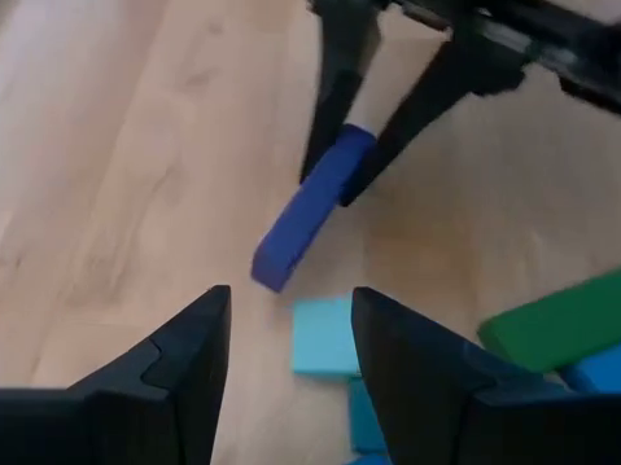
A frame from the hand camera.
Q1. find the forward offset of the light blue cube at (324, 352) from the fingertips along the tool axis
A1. 3.5 centimeters

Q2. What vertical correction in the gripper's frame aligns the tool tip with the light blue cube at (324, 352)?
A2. down 3.8 centimeters

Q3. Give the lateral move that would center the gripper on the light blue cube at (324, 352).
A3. right 1.5 centimeters

